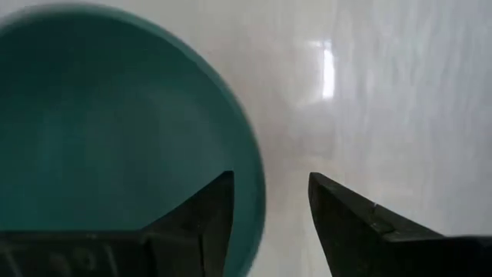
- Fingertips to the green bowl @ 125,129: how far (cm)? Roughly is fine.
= 12
